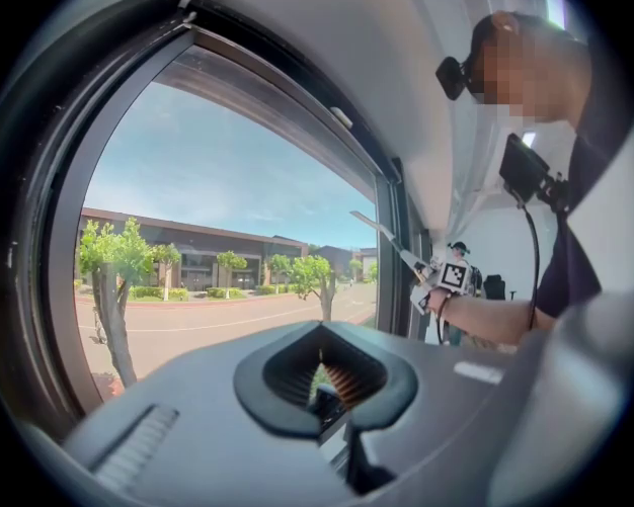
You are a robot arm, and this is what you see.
### How far off is the surface at column 384, row 202 from whoever took this picture? Measure in mm. Format: JSON
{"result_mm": 601}

### Estimate the distance between the camera and the surface at column 420, row 286. Measure in mm. Format: JSON
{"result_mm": 347}

### Tell me how far into the scene the surface at column 407, row 270 sits, measured from the camera. Measure in mm. Format: JSON
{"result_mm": 555}

### So how far away from us is the surface at column 346, row 132 in this picture? Measure in mm. Format: JSON
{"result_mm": 314}

### How much farther than the surface at column 353, row 345 is the surface at column 397, row 138 from the camera? Measure in mm. Format: JSON
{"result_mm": 378}

### From the camera, how far is the surface at column 380, row 308? Measure in mm. Format: JSON
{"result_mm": 577}

### How far does the surface at column 346, row 132 sit from the surface at column 380, row 308? Measure in mm. Format: JSON
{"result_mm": 615}

